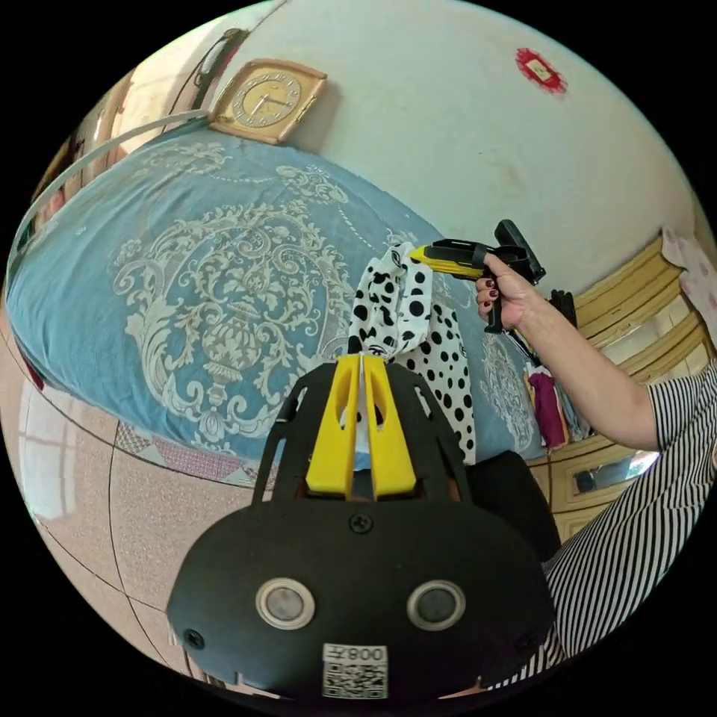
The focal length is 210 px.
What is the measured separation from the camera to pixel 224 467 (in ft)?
2.345

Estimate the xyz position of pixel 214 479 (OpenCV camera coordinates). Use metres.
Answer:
(-0.610, 0.470, 0.673)

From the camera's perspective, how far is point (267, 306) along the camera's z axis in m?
0.333

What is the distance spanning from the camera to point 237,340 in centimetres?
28.4

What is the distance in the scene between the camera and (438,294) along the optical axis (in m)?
0.709

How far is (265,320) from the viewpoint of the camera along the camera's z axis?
32.2cm

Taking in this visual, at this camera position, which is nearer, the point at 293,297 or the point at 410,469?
the point at 410,469

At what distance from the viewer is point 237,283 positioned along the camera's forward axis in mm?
316

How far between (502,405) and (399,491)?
792 mm

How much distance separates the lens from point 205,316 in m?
0.269

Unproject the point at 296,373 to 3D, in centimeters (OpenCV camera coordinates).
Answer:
(-10.0, 1.1, 31.5)

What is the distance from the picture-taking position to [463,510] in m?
0.049

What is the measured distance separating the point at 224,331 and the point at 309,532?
1.044 feet

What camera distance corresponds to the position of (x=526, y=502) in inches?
16.41

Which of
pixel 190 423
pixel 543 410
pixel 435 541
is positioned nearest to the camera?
pixel 435 541

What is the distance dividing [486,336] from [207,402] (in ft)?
3.197

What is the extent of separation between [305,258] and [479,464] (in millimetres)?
729

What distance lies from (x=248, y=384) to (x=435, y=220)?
1.347 meters

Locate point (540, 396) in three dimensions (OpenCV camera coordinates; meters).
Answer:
(0.964, 0.160, 0.891)

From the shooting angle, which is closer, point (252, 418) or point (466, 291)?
point (252, 418)

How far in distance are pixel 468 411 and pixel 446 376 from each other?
110 mm

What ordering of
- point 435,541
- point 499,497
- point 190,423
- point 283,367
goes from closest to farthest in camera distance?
point 435,541, point 190,423, point 283,367, point 499,497

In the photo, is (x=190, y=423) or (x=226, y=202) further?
(x=226, y=202)
